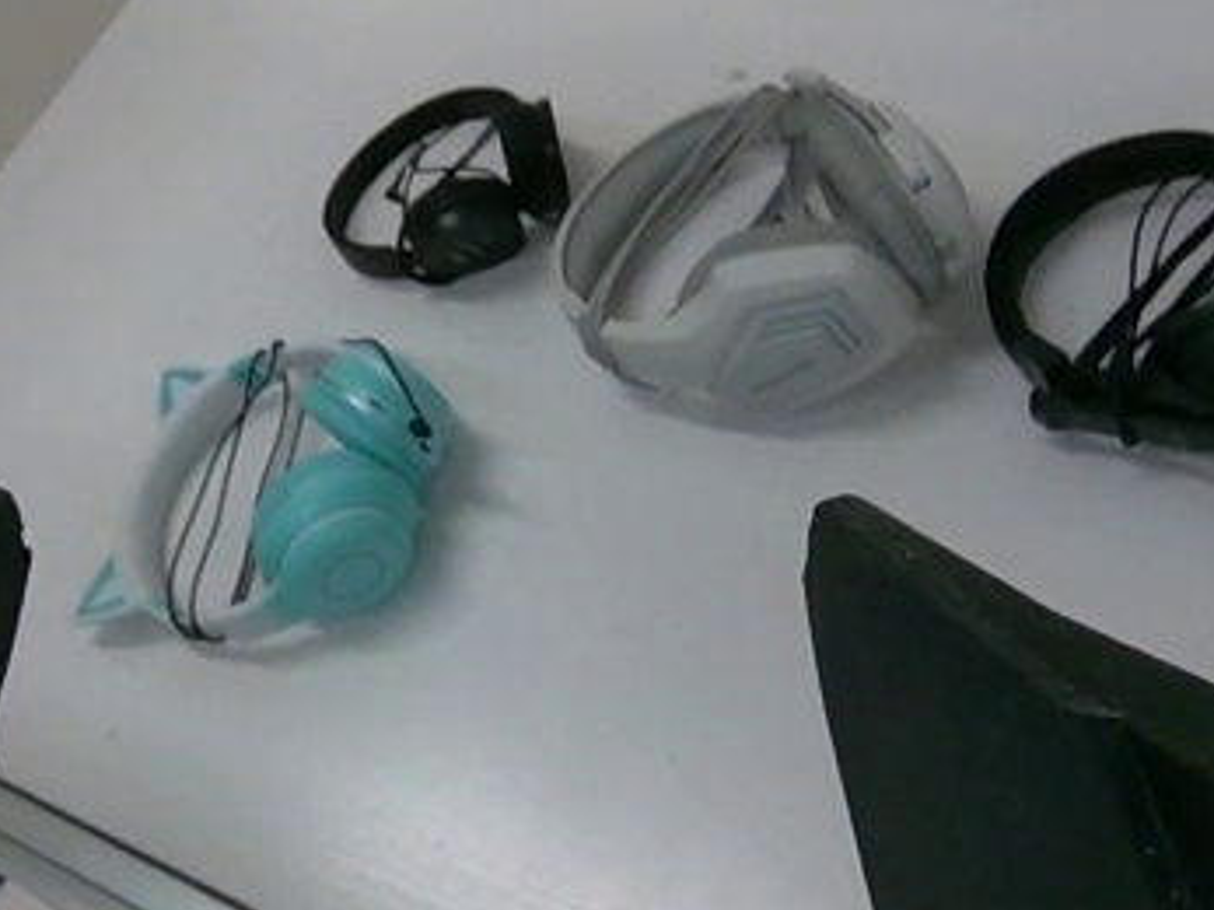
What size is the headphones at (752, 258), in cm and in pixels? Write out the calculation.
Actual size ≈ 19.5 cm
Edge pixels: (586, 349), (942, 155)
Apparent size = √((942 − 586)² + (349 − 155)²) = 405 px
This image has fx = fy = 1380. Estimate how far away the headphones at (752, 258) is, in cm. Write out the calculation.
Distance = focal length × actual size ÷ apparent size = 1380 × 19.5 ÷ 405 = 66.4 cm
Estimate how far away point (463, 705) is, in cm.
66.9
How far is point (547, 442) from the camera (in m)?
0.743
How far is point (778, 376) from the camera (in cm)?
65.5
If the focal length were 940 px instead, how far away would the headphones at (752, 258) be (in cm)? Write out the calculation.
Distance = focal length × actual size ÷ apparent size = 940 × 19.5 ÷ 405 = 45.3 cm
